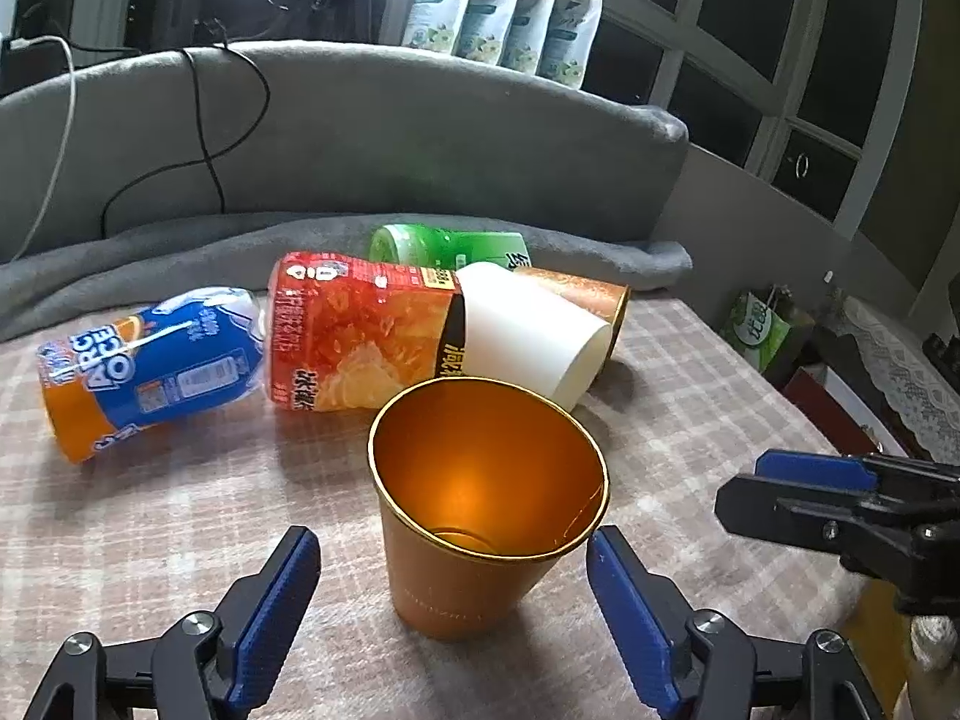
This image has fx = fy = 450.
Which of these is closer to the viewer: the grey bolster or the red-orange can? Reply in plain English.
Answer: I'd say the red-orange can.
How wide is the red-orange can, for grasping purposes, in inches? Reply in plain English.
Answer: I'd put it at 3.2 in.
How far does the blue-orange bottle lie from the point of view of this shot, in inches? Reply in plain English.
Answer: It's roughly 7.1 in from the lens.
Could you estimate how far the white cup is from the camera, in inches? Reply in plain English.
Answer: 9.4 in from the camera.
